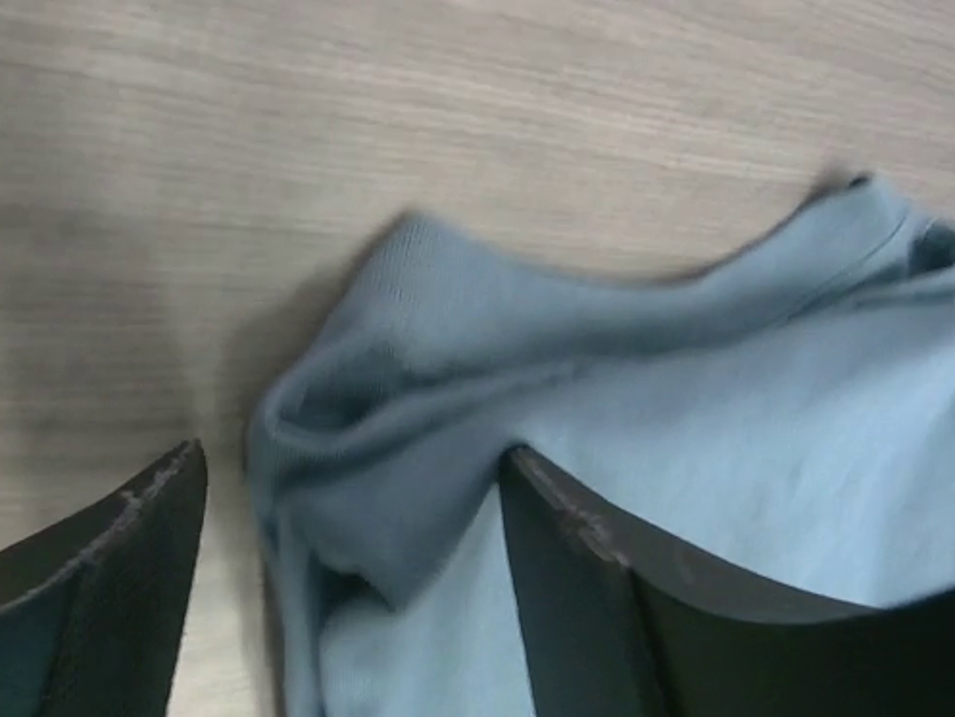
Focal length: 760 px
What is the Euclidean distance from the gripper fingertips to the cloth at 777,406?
11.9 centimeters.

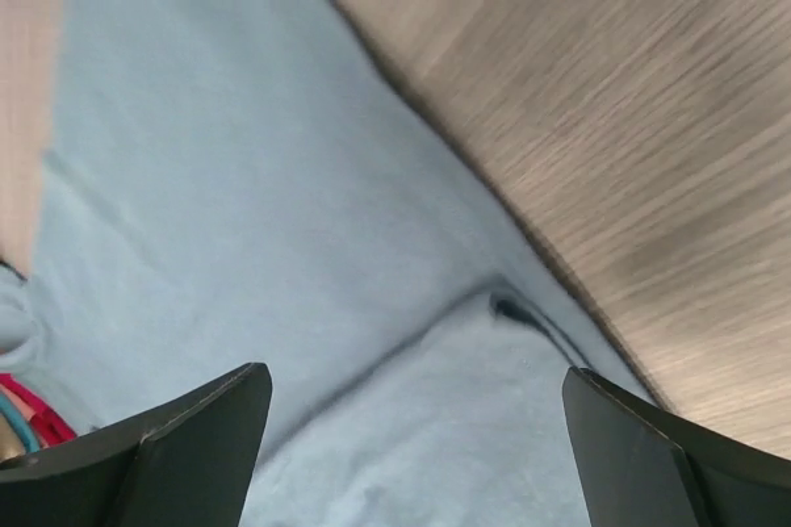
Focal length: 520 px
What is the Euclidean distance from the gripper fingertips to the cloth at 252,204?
12.3 centimeters.

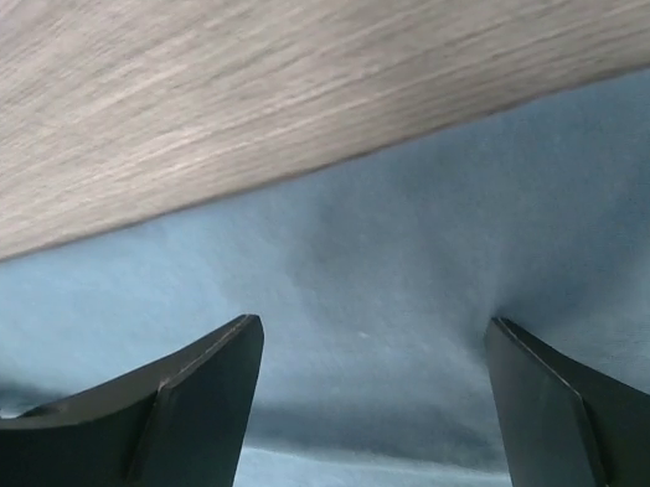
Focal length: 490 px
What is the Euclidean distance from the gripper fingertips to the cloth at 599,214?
7.2 centimeters.

